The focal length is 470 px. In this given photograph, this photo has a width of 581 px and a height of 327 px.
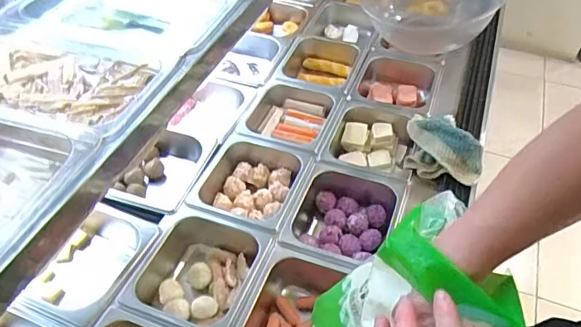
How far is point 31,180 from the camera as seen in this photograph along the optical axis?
515 mm

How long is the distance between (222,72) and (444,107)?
49.8 cm

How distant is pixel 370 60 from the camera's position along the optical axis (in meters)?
0.998

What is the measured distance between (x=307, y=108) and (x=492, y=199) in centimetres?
62.7

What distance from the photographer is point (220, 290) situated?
68.8cm

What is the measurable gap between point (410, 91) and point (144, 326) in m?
0.674

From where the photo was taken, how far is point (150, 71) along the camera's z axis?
60.5 centimetres

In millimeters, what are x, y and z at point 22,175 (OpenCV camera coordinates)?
(-300, 14, 526)

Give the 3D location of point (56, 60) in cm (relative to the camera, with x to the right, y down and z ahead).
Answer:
(-30.6, -13.5, 61.5)

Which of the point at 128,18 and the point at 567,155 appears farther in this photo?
the point at 128,18

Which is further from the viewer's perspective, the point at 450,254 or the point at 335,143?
the point at 335,143

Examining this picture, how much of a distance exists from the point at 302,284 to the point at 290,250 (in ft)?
0.200

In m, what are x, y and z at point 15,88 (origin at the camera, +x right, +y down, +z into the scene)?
(-0.338, -0.093, 0.576)

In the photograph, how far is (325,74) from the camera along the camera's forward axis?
106.1cm

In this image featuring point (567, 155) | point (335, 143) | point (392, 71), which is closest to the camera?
point (567, 155)

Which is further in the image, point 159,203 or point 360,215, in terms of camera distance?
point 159,203

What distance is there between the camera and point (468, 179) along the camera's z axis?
74.4 cm

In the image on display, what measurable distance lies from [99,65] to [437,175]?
53.2cm

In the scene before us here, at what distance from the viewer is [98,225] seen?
0.771 m

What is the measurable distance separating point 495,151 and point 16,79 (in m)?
1.902

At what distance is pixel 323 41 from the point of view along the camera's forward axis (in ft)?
3.437

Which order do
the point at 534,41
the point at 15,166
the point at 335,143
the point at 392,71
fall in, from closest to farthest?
the point at 15,166 → the point at 335,143 → the point at 392,71 → the point at 534,41

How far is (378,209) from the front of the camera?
758 mm
